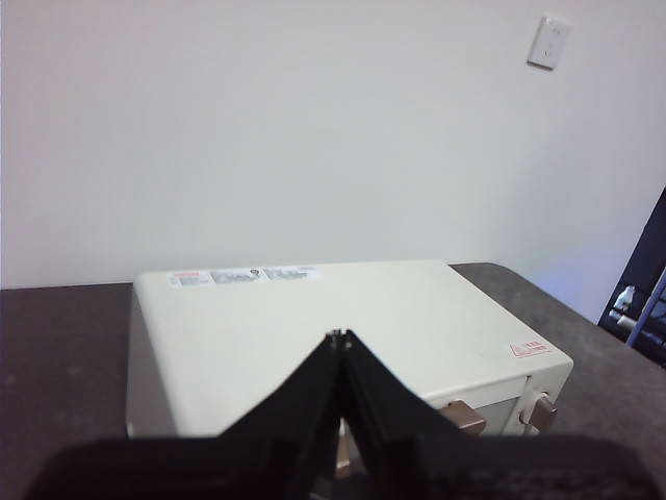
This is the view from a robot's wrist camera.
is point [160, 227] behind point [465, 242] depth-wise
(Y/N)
N
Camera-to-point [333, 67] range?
0.751 metres
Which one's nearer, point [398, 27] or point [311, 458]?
point [311, 458]
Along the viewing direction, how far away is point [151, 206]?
0.723 metres
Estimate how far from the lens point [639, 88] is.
1.135 metres
